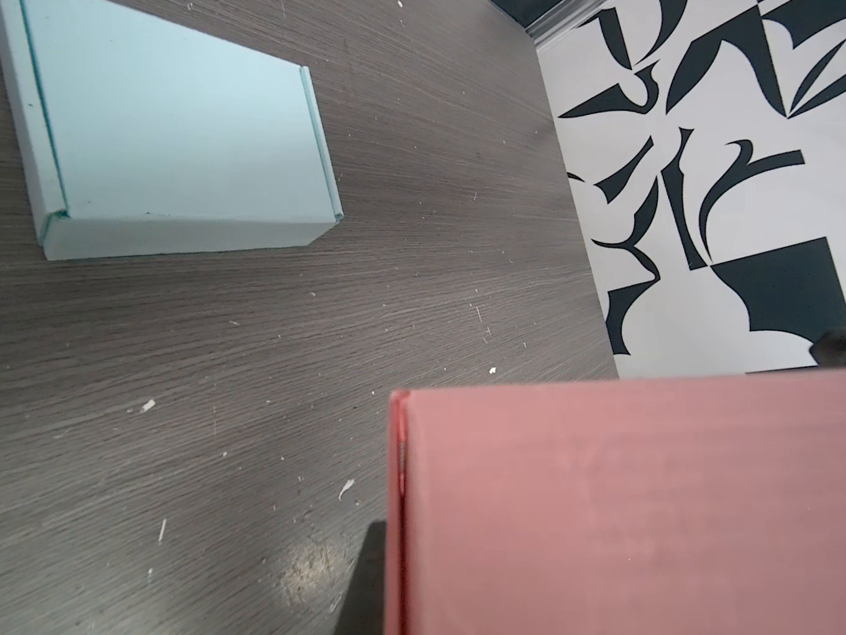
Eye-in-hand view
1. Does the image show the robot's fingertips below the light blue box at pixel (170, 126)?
yes
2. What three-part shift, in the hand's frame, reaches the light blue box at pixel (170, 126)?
left by 112 millimetres, up by 71 millimetres and forward by 162 millimetres
